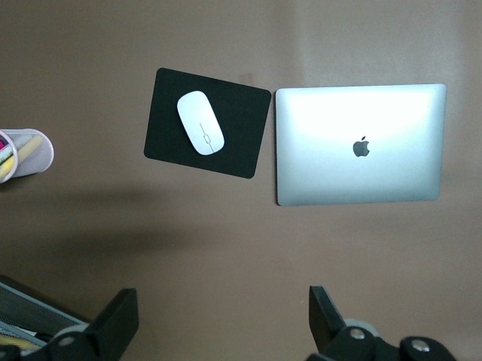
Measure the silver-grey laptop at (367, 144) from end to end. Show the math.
Physical span ~ 30.3 cm
Edge pixels: (276, 147), (442, 142)
Span in the image = sqrt((442 - 276)**2 + (147 - 142)**2) = 166 px
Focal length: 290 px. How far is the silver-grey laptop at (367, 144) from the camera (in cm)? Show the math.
Depth = focal length * physical span / span in the image = 290 * 30.3 / 166 = 52.9 cm
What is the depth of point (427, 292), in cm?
58.0
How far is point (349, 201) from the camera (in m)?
0.543
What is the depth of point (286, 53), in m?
0.506
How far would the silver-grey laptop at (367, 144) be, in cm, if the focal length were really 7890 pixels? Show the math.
Depth = focal length * physical span / span in the image = 7890 * 30.3 / 166 = 1440.2 cm
